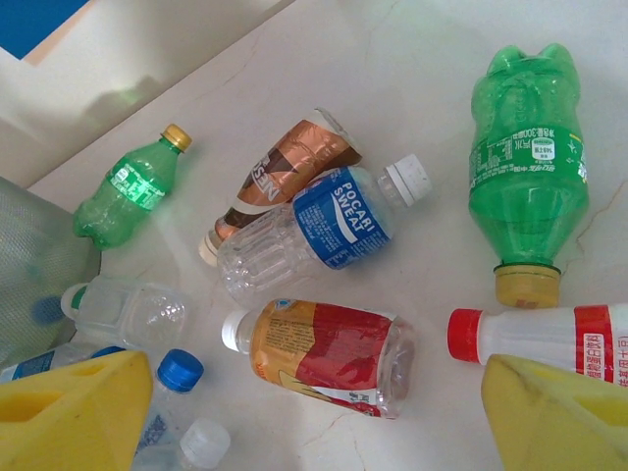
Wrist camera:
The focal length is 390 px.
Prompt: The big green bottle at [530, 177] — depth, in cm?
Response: around 20.0 centimetres

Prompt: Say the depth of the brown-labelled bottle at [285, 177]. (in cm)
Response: around 29.5 centimetres

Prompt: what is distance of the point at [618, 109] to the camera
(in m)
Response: around 0.249 metres

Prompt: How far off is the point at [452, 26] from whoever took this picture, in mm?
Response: around 344 millimetres

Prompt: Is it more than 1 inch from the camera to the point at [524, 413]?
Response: yes

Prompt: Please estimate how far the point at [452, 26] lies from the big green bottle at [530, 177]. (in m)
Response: around 0.214 metres

